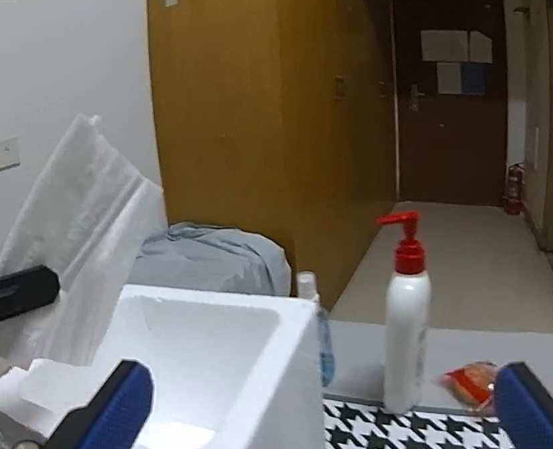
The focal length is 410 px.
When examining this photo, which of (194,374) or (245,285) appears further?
(245,285)

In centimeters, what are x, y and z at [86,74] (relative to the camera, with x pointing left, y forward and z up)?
(68.2, 128.1, 53.4)

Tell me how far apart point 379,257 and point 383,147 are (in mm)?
977

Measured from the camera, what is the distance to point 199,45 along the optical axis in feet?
4.763

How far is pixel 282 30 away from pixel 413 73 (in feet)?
8.347

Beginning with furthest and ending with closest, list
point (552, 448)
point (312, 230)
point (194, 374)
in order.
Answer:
point (312, 230) → point (194, 374) → point (552, 448)

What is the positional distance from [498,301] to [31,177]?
7.078 feet

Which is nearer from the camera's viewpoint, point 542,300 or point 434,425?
point 434,425

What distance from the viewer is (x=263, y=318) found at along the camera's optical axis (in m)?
0.289

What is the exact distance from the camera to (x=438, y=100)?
3435 mm

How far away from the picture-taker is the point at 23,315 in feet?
0.553

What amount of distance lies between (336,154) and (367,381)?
165.9 cm

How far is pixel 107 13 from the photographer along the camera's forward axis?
1309 mm

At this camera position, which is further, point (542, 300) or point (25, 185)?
point (542, 300)

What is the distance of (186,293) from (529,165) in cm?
340.4

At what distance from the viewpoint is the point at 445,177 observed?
11.849 feet

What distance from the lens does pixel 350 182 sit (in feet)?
7.498

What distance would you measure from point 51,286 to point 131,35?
157.1 centimetres

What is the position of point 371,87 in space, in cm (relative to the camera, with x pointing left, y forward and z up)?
(-63.4, 267.7, 95.4)

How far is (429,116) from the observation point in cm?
351.3

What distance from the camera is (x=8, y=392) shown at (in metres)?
0.202

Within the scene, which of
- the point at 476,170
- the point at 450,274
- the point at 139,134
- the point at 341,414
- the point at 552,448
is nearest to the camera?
the point at 552,448

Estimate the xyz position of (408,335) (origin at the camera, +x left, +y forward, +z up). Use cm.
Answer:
(-11.5, 33.8, -9.7)
